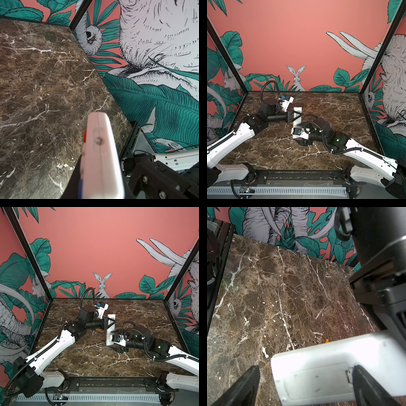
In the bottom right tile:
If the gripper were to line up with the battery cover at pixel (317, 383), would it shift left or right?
Right.
